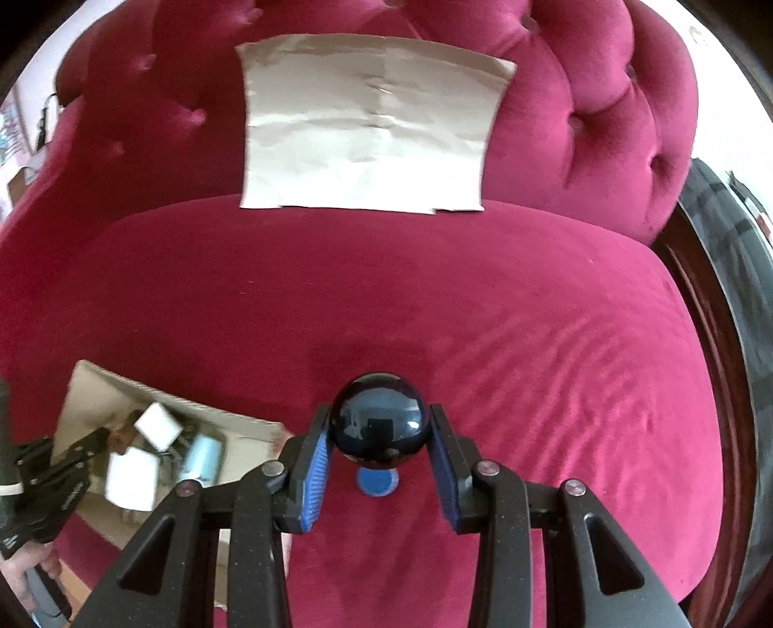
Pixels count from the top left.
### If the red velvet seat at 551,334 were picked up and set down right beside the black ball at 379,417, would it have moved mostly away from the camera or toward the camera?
toward the camera

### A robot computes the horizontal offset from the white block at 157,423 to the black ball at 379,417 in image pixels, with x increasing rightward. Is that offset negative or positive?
positive

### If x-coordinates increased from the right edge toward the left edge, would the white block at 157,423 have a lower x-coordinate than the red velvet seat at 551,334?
no

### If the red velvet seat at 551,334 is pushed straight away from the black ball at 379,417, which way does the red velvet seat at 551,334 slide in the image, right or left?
right

